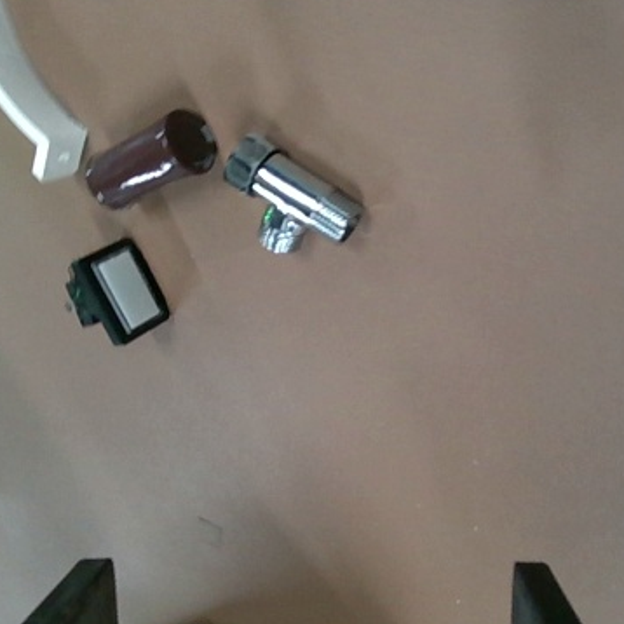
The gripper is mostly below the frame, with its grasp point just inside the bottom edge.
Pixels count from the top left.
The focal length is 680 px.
To point straight at the chrome fitting, the robot's hand shifts in its camera picture up.
In the wrist camera view, aligning the jaws with the brown cylinder takes a move of 79 mm left and 131 mm up.
The TCP, moving up or down in the tool frame to center on the black white-faced button, needs to go 71 mm up.
With the gripper as reference, the chrome fitting sits to the left.
Centering the tool tip on the black white-faced button calls for a sideways translation of 115 mm left.
In the gripper's forward direction, the gap from the tips to the black white-faced button measures 196 mm.
The axial distance from the jaws to the brown cylinder is 140 mm.
